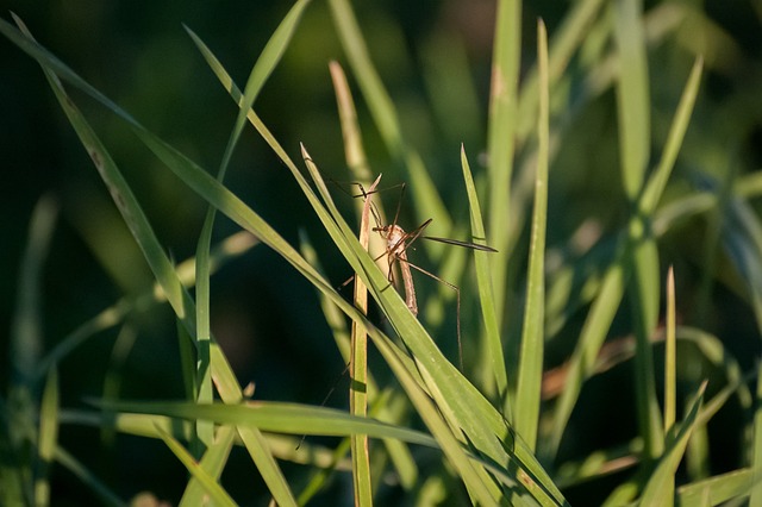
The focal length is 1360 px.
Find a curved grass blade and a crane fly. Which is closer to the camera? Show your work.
Curved grass blade: pixel (485, 287), depth ~ 21.9 cm
Crane fly: pixel (404, 264), depth ~ 25.4 cm
Comparison: 21.9 < 25.4
Answer: curved grass blade
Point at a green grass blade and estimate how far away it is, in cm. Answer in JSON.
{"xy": [535, 274], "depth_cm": 23.0}
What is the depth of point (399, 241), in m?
0.249
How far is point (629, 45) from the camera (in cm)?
27.9
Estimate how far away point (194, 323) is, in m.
0.215
